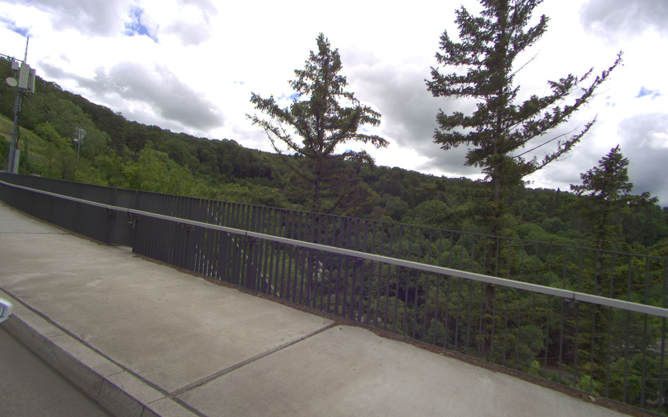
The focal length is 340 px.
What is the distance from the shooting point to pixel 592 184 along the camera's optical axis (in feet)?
29.5

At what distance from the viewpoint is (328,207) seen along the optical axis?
13.9 metres

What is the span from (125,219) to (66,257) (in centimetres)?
149

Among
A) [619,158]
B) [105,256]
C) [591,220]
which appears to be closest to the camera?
[105,256]

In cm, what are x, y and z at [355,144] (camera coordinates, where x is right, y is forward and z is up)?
(75, 1318, 271)

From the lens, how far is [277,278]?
1635 inches

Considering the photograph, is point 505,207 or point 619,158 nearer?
point 619,158

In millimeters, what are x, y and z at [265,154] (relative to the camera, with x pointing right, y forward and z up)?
(-3158, 15430, 2743)

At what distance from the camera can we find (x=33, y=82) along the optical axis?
90.6 feet

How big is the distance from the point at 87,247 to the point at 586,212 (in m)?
12.6

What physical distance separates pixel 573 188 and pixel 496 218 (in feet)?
6.54

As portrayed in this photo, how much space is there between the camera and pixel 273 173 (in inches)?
620

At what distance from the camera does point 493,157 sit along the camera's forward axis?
10177 mm

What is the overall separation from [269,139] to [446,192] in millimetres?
7143

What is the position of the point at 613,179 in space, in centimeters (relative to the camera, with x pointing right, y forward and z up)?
(692, 855, 92)

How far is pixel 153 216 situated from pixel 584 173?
10547 millimetres

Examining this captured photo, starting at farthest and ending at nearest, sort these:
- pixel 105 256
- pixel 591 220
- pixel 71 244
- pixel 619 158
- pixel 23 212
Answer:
1. pixel 23 212
2. pixel 591 220
3. pixel 619 158
4. pixel 71 244
5. pixel 105 256

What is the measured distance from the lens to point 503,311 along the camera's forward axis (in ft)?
35.2

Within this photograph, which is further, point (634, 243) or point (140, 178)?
point (140, 178)

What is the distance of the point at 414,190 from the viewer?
14184 mm

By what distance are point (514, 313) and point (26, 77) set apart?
36231 mm

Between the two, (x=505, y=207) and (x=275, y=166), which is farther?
(x=275, y=166)

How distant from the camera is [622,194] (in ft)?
27.7
